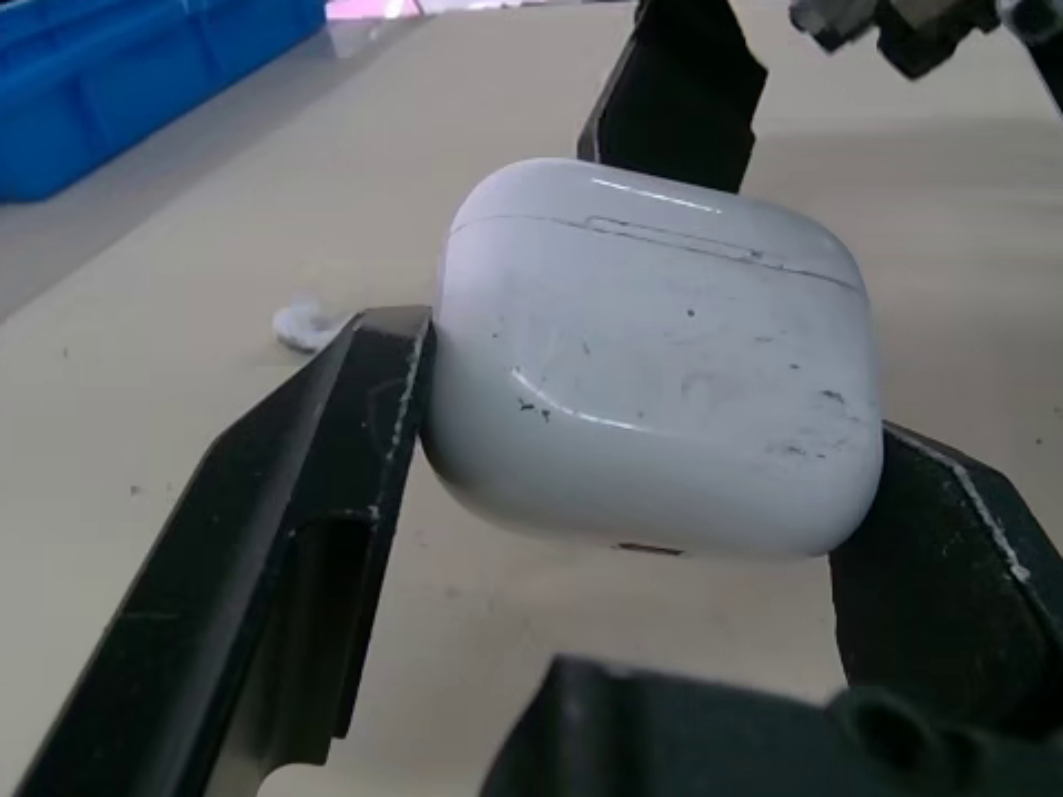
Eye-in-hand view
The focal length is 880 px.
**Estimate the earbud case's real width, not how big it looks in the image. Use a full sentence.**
The width across the earbud case works out to 4.5 cm.

